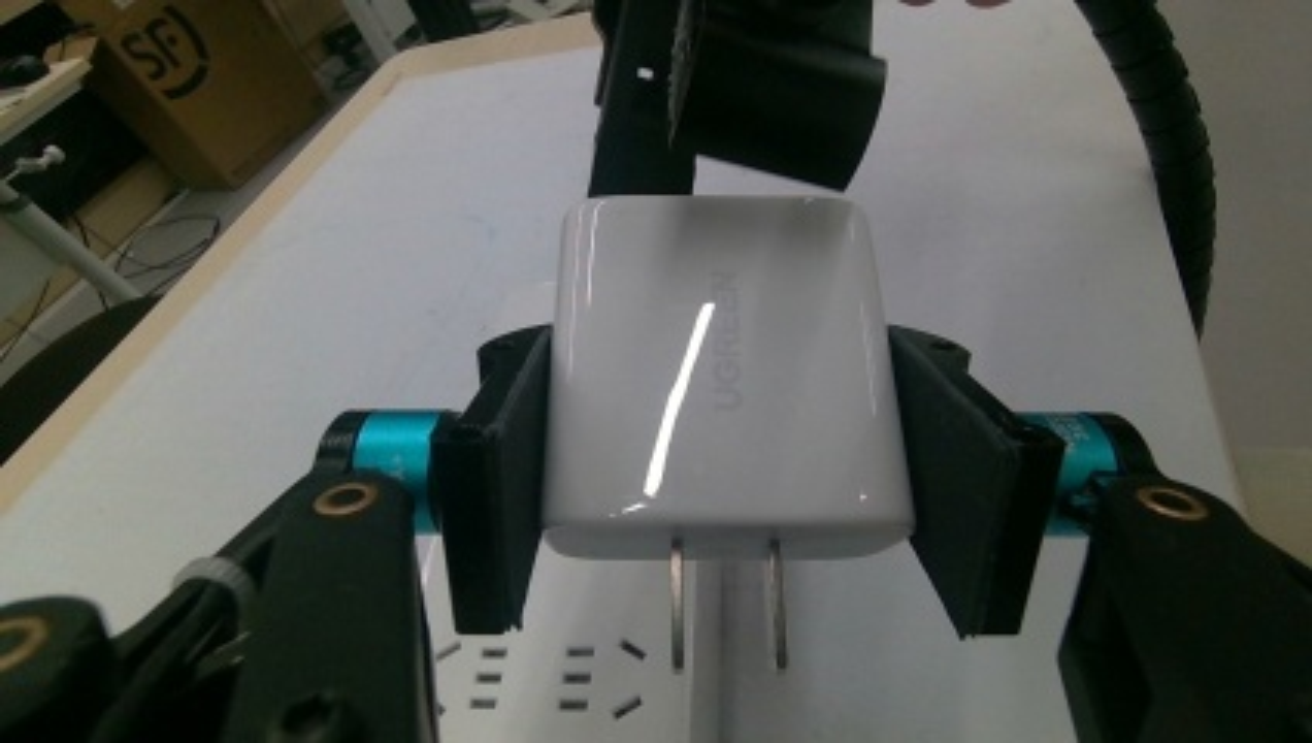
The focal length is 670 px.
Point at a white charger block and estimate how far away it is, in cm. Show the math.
Pixel: (725, 425)
Endpoints: (552, 379), (892, 379)
Size in pixels = 892 - 552 = 340 px
Physical size ≈ 4.2 cm
Depth = focal length × physical size / size in pixels = 670 × 4.2 / 340 = 8.3 cm
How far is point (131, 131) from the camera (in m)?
2.18
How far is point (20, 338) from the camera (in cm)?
182.4
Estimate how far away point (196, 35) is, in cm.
210.0
